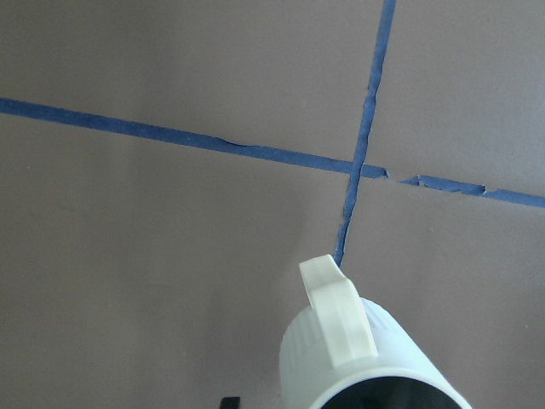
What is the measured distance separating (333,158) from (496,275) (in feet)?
0.653

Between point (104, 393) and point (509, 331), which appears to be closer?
point (104, 393)

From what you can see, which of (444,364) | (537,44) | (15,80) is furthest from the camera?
(444,364)

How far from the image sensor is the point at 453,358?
379 millimetres

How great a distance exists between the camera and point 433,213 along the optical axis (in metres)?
0.345

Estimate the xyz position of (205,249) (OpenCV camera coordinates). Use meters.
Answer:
(-0.052, 0.033, 0.308)

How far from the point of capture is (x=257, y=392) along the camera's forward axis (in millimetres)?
340

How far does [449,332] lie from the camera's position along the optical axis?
1.221 ft

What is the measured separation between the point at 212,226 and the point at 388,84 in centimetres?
17.8

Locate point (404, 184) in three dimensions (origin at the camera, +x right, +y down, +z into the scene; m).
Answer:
(0.111, -0.019, 0.334)

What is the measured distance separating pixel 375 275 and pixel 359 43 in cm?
19.0

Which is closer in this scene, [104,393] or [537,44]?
[104,393]

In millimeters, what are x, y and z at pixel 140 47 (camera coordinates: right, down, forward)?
(-91, -110, 272)

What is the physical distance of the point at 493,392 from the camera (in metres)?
0.397

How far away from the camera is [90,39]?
265 mm

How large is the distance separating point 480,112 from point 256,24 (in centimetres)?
20.2

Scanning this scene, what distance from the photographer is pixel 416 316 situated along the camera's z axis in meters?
0.361

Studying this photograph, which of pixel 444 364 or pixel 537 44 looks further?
pixel 444 364

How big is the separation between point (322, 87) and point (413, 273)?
0.180m

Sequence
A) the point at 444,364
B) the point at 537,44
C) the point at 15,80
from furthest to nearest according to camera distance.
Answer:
1. the point at 444,364
2. the point at 537,44
3. the point at 15,80

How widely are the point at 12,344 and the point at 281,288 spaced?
0.675 ft

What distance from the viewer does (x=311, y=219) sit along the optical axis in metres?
0.322

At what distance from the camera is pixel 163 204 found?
11.61 inches
